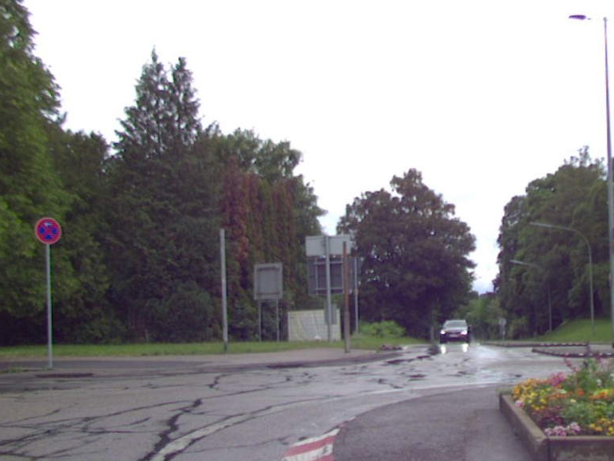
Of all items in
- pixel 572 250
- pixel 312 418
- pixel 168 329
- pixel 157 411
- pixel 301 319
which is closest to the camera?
pixel 312 418

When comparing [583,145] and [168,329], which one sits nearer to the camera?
[168,329]

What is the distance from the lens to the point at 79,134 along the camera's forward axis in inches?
1445

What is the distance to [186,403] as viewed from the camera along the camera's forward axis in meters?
11.8

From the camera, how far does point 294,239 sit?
47.8 m

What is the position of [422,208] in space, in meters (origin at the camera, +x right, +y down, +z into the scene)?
(11.57, -2.13, 78.31)

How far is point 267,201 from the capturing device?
45401mm

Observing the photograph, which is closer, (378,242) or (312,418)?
(312,418)

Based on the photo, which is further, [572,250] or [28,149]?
[572,250]

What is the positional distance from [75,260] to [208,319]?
6.37m

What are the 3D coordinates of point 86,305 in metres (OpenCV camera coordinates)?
(-9.85, 3.35, 36.90)

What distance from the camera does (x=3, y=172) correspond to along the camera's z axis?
27.4 m

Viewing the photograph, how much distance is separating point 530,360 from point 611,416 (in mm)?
14340

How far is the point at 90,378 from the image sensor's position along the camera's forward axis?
17.5 metres

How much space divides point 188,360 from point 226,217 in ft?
58.0

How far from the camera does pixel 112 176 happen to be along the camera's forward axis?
1493 inches

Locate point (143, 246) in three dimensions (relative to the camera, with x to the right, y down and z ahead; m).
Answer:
(-6.99, 0.73, 35.40)

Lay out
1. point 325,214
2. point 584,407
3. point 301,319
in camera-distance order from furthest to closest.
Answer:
point 325,214 > point 301,319 > point 584,407

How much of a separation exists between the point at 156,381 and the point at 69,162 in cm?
2223

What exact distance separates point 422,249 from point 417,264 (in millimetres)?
1519

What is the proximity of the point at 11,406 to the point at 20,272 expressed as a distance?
58.4 feet

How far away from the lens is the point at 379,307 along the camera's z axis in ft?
254

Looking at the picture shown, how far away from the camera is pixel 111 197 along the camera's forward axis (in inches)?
1428
